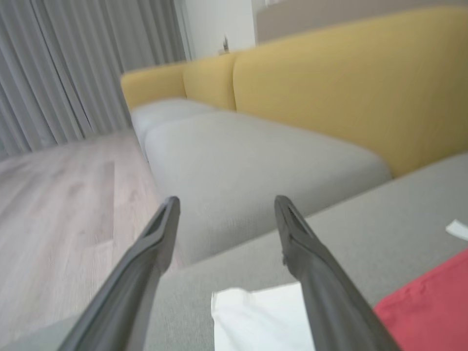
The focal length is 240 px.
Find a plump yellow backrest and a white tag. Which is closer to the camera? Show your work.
Plump yellow backrest: at (381, 82), depth ≈ 62.7 cm
White tag: at (463, 232), depth ≈ 29.3 cm
Comparison: 29.3 < 62.7
Closer: white tag
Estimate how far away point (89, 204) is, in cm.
138.4
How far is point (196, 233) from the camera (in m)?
0.514
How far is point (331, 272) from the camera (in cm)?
6.7
